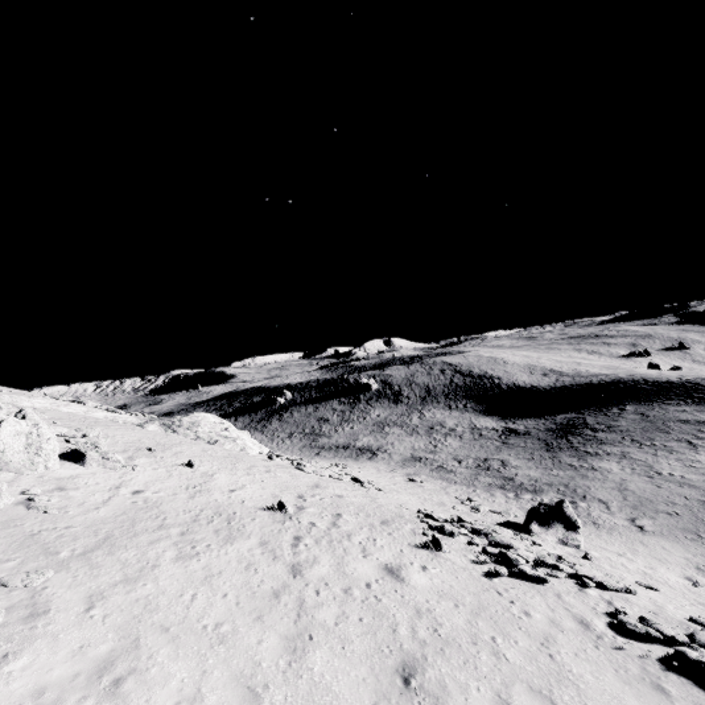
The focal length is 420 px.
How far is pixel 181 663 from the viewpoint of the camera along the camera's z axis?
9.03 m

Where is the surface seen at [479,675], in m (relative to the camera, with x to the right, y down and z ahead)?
(2.85, 7.16, 9.63)

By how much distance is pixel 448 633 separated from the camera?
436 inches

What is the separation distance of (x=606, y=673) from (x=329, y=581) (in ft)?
24.0

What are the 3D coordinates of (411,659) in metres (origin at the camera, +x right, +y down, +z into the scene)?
(1.37, 7.01, 9.95)

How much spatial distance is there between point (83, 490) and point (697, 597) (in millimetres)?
25559

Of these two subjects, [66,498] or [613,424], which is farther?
[613,424]

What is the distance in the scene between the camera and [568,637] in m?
11.5

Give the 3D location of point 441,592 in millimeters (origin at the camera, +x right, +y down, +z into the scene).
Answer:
(2768, 7358, 13248)

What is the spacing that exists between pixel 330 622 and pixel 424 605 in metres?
2.90

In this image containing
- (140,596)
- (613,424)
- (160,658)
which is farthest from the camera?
(613,424)

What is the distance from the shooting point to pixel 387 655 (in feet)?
32.9

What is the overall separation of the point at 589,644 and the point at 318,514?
11.2 metres

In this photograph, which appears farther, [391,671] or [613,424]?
[613,424]

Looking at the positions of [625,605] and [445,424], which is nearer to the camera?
[625,605]

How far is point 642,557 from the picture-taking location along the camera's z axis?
23.1m

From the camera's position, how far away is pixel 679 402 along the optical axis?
59.6 m

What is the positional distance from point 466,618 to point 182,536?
9.52m

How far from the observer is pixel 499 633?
1124cm

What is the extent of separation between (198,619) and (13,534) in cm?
691

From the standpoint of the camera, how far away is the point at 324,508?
20.4 m

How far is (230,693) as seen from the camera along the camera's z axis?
27.6ft

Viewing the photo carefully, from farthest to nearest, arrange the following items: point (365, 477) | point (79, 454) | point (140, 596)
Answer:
point (365, 477)
point (79, 454)
point (140, 596)
